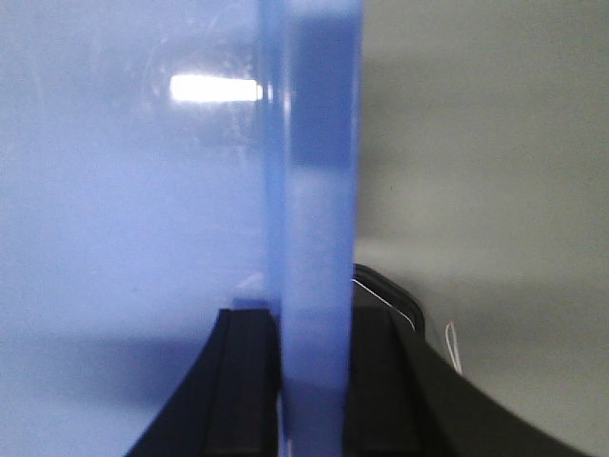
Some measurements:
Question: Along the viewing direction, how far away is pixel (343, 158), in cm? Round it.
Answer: Approximately 9 cm.

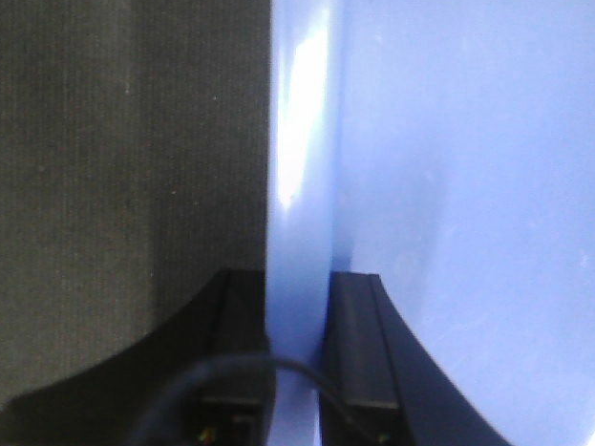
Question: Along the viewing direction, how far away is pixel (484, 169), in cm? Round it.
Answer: Approximately 13 cm.

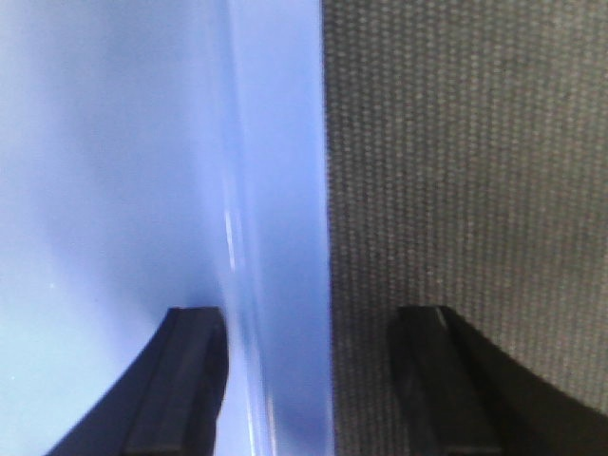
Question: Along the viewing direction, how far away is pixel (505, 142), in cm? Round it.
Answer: Approximately 11 cm.

